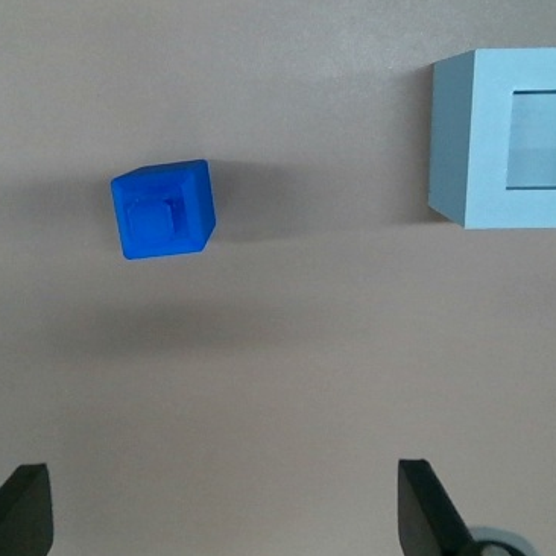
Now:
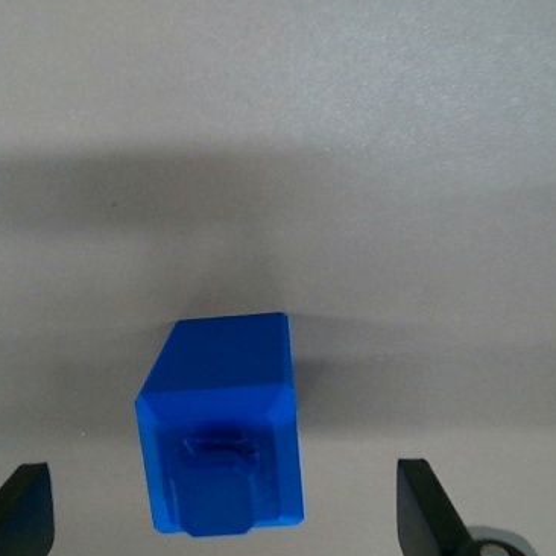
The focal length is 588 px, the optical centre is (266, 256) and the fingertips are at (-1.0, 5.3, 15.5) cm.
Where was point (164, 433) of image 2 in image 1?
[126, 199]
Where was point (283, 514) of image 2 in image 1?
[191, 243]
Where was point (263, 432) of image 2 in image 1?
[178, 197]
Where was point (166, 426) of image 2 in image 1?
[127, 195]
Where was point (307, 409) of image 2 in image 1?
[223, 223]
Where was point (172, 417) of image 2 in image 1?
[130, 188]
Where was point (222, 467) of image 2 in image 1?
[153, 204]
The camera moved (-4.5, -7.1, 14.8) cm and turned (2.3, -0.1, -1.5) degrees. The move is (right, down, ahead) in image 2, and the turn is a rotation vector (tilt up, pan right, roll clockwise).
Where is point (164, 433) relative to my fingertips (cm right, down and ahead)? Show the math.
Same point in image 1: (126, 199)
Lens distortion: small
Corrected for the turn = (126, 199) rotated by (-2.3, 0.1, 1.5) degrees = (129, 219)
Shift in y = 219 − 433 = -214 px
Pixels from centre = 219 − 256 = -37 px
Depth = (focal length × move down − pixels from centre × move ahead) ÷ shift = (588 × (-7.1) − (-37) × 14.8) ÷ (-214) = (-4174.8 − (-547.6)) ÷ (-214) = -3627.2 ÷ (-214) = 16.9 cm
Right of the camera = (x − centre x) × depth ÷ focal length = (164 − 266) × 16.9 ÷ 588 = -2.9 cm
Down from the camera = (y − centre y) × depth ÷ focal length = (433 − 256) × 16.9 ÷ 588 = 5.1 cm
From the fingertips = (right, down, depth) − fingertips = (-2.9, 5.1, 16.9) − (-1.0, 5.3, 15.5) = (-1.9, -0.2, 1.4) cm
Would closing now pinch that exact spot? maybe
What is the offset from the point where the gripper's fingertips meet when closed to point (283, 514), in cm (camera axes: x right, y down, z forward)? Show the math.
Same point in image 1: (191, 243)
Lens distortion: small
Corrected for the turn = (191, 243) rotated by (-2.3, 0.1, 1.5) degrees = (192, 265)
Shift in y = 265 − 514 = -249 px
Pixels from centre = 265 − 256 = 9 px
Depth = (focal length × move down − pixels from centre × move ahead) ÷ shift = (588 × (-7.1) − 9 × 14.8) ÷ (-249) = (-4174.8 − 133.2) ÷ (-249) = -4308 ÷ (-249) = 17.3 cm
Right of the camera = (x − centre x) × depth ÷ focal length = (283 − 266) × 17.3 ÷ 588 = 0.5 cm
Down from the camera = (y − centre y) × depth ÷ focal length = (514 − 256) × 17.3 ÷ 588 = 7.6 cm
From the fingertips = (right, down, depth) − fingertips = (0.5, 7.6, 17.3) − (-1.0, 5.3, 15.5) = (1.5, 2.3, 1.8) cm
Would closing now pinch that exact spot? no
